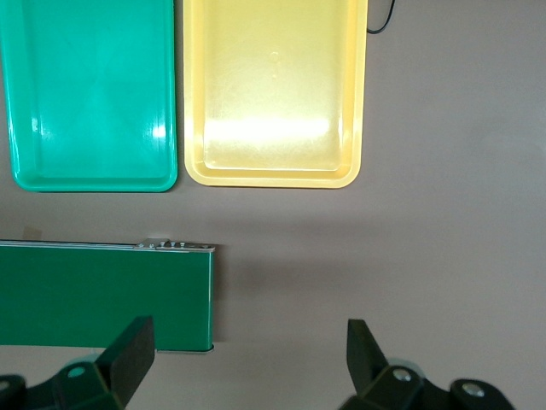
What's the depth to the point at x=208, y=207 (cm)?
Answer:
52.9 cm
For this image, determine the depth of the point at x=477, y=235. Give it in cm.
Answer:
53.5 cm
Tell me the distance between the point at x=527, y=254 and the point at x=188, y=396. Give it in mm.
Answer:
620 mm
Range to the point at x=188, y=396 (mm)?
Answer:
567 mm
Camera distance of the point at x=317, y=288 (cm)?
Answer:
54.4 cm
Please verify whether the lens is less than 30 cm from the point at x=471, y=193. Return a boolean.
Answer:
false
